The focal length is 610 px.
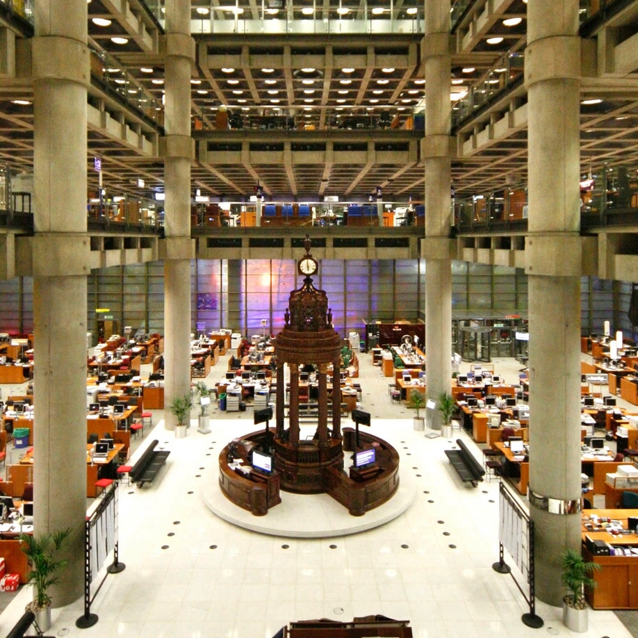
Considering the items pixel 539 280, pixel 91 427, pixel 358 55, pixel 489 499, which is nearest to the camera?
pixel 539 280

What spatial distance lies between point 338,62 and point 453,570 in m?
20.2

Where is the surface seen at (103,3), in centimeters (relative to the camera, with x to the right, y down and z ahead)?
(-576, -835, 1699)

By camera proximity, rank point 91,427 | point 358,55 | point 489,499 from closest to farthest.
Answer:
point 489,499
point 91,427
point 358,55

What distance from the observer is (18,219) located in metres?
10.9

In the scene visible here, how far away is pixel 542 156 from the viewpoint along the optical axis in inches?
428

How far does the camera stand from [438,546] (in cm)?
1263

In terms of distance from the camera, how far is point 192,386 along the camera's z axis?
86.0ft

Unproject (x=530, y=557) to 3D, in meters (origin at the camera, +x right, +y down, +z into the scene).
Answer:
(3.61, 4.08, 10.23)

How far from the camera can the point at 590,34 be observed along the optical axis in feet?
37.0

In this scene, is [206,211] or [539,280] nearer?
[539,280]

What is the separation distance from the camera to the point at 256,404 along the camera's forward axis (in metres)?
26.0

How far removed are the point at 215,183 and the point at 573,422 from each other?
3418cm

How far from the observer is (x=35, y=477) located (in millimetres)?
10289

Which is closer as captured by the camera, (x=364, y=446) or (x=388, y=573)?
(x=388, y=573)

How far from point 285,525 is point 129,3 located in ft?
51.6

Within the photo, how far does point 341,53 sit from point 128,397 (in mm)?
15890

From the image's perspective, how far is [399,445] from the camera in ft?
64.5

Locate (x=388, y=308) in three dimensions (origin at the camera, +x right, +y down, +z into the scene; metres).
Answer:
(4.99, -0.62, 44.30)

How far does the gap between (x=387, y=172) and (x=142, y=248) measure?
1852 centimetres

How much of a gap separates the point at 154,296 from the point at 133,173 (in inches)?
630

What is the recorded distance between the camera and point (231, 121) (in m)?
31.1

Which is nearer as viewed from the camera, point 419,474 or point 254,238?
point 419,474
